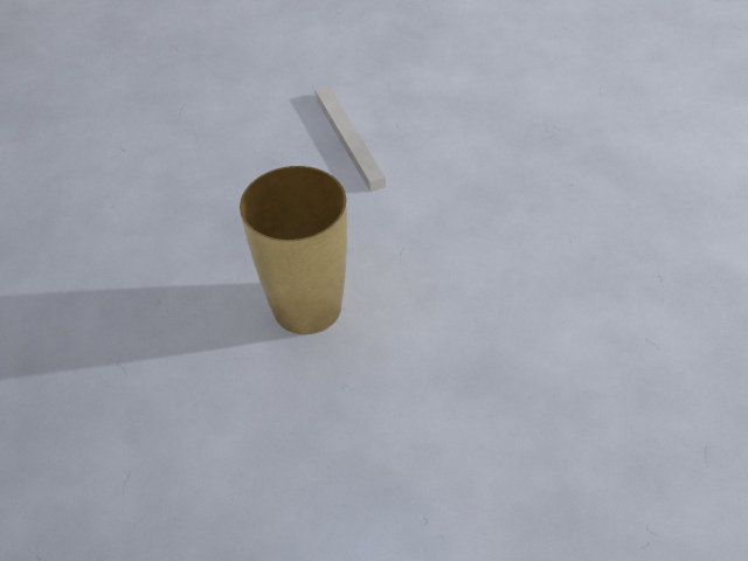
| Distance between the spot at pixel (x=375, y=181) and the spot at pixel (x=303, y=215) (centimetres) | 10.3 |
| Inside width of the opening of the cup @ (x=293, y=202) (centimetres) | 5.9 |
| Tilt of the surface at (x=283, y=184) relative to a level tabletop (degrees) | 88 |
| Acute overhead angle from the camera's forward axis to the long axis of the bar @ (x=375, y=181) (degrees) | 20 |
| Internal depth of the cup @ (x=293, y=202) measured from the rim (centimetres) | 9.2 |
